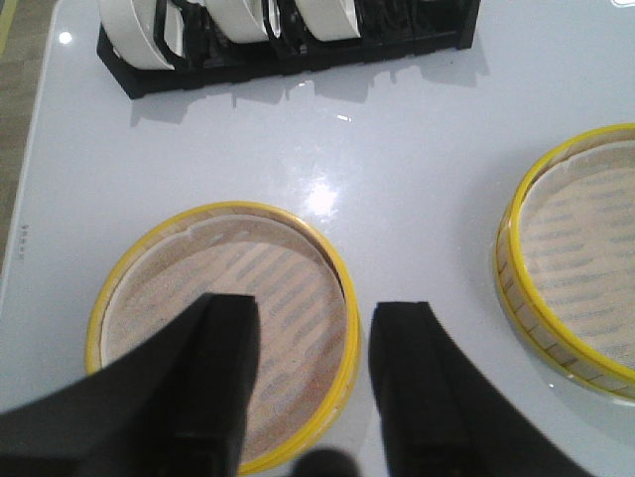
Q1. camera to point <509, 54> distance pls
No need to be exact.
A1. 0.54 m

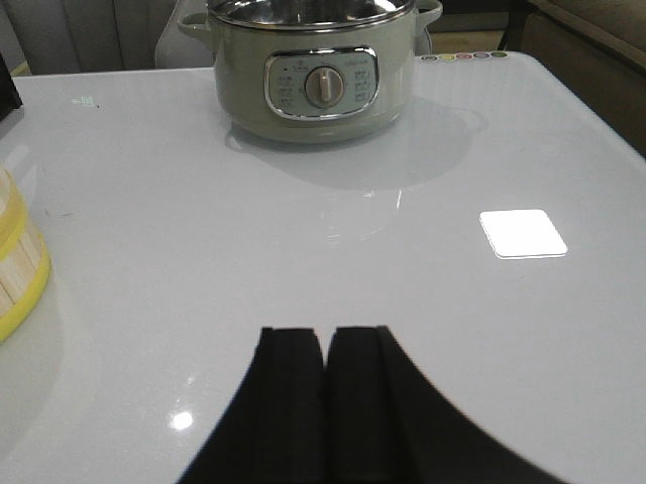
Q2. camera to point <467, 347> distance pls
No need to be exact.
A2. 0.36 m

